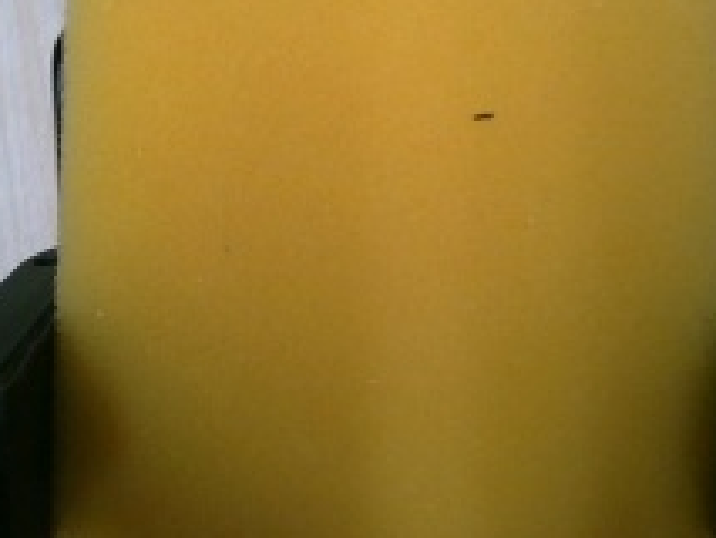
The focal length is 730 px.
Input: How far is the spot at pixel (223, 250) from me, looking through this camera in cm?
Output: 7.3 cm.
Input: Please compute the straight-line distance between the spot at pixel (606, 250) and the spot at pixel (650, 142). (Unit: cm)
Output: 1.2 cm.
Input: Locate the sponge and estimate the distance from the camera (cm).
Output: (405, 243), 7.5 cm
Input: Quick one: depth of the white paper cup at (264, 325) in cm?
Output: White paper cup not visible.
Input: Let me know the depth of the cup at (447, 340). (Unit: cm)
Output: Not visible.
